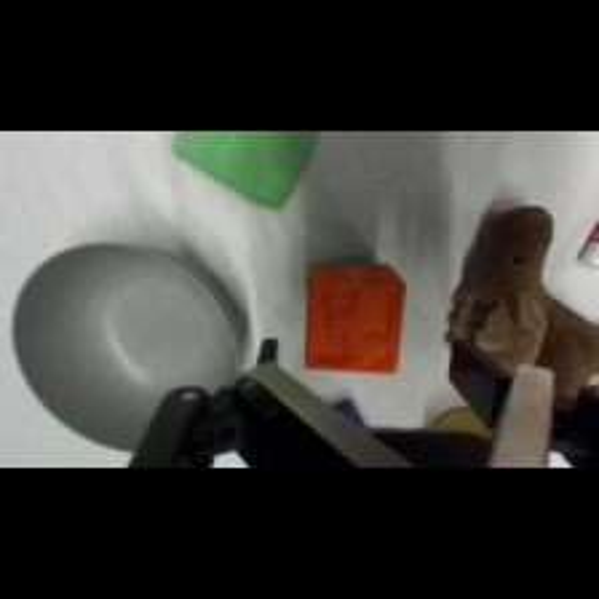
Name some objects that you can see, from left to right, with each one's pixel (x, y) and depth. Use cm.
1. gray bowl: [102, 332], 30.4 cm
2. green block: [266, 167], 23.4 cm
3. blue block: [348, 407], 31.7 cm
4. yellow round object: [461, 421], 30.4 cm
5. brown stuffed animal: [504, 306], 23.1 cm

